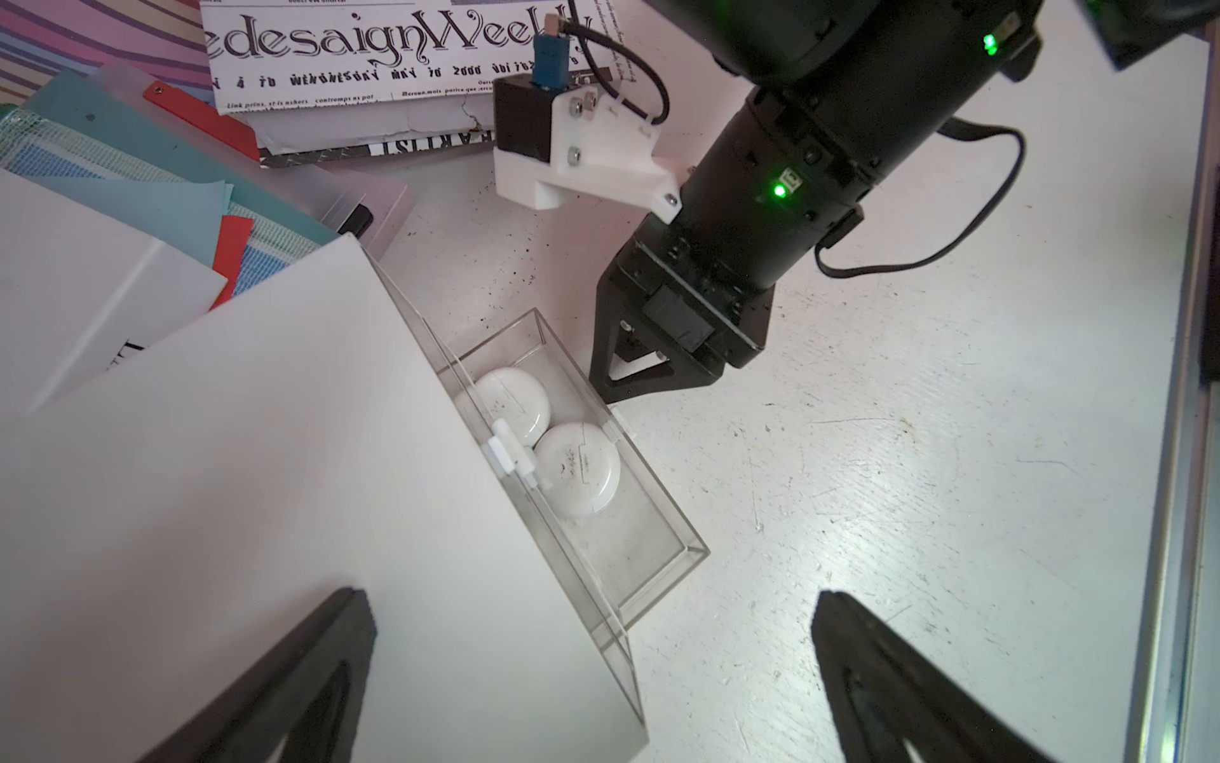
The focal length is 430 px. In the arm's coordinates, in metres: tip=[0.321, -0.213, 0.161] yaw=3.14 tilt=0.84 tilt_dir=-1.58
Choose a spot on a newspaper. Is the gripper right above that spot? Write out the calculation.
Newspaper: pixel (396, 52)
Going straight down, the gripper lands at: (610, 576)
Offset right in the picture: about -0.132 m
Offset up in the picture: about 0.286 m
Picture right, in the arm's axes = (cos(yaw), sin(yaw)) = (cos(3.14), sin(3.14)) = (-1.000, 0.002)
Picture up, in the arm's axes = (-sin(yaw), cos(yaw)) = (-0.002, -1.000)
Move = offset right * picture right + offset up * picture up = -0.132 * (-1.000, 0.002) + 0.286 * (-0.002, -1.000) = (0.131, -0.286) m
New position = tip + move = (0.321, -0.213) + (0.131, -0.286) = (0.452, -0.499) m
Distance to move = sqrt(0.131^2 + (-0.286)^2) = 0.315 m
Lined up (within 0.02 m)? 0.315 >= 0.02, so no
